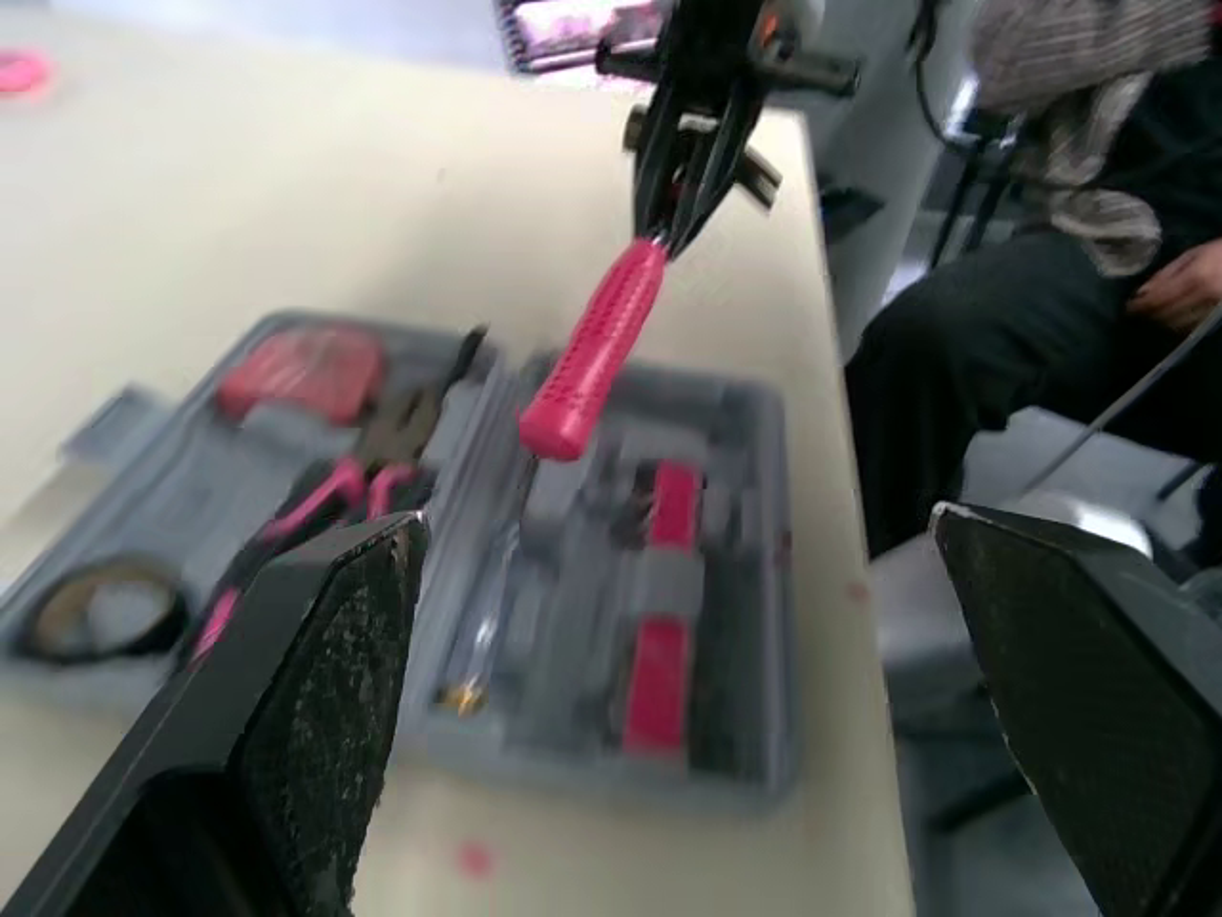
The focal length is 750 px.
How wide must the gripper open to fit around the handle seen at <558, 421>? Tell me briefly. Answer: The handle seen at <558, 421>: about 1.9 centimetres.
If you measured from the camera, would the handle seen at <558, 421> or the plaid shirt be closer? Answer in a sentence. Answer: It looks like the handle is nearer.
